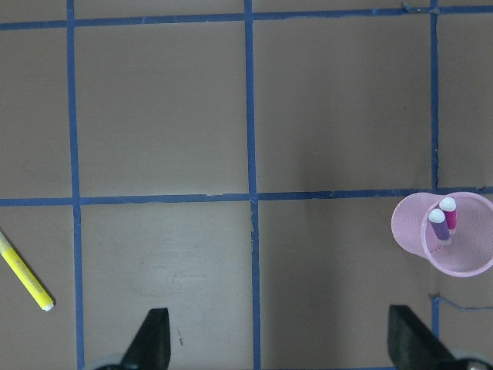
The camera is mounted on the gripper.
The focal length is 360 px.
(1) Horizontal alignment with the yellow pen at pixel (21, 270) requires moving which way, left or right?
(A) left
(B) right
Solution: A
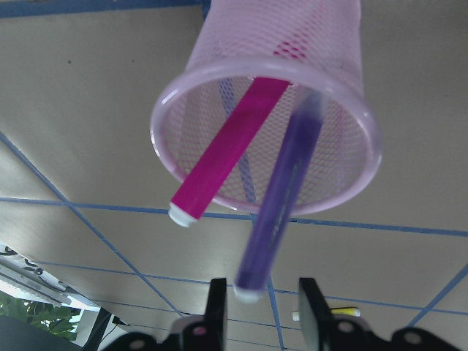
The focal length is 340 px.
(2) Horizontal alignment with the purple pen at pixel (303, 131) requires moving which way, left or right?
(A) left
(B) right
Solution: B
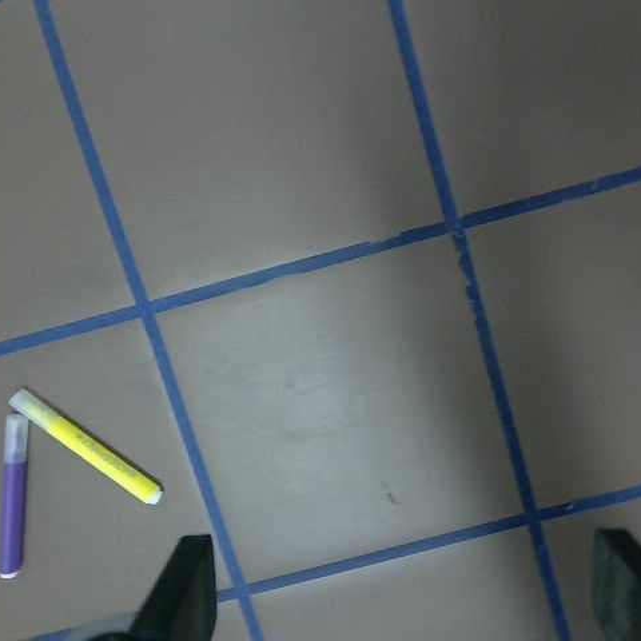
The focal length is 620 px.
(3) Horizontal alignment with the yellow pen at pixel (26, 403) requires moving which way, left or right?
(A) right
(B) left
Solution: B
